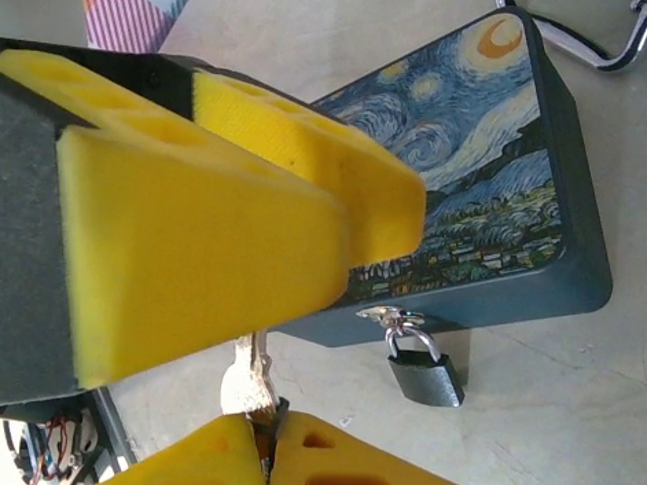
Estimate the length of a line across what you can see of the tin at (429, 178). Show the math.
Actual size ≈ 13.8 cm
Edge pixels: (412, 53), (449, 326)
Apparent size = √((449 - 412)² + (326 - 53)²) = 275 px
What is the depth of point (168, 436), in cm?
42.6
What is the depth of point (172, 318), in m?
0.070
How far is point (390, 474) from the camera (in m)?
0.070
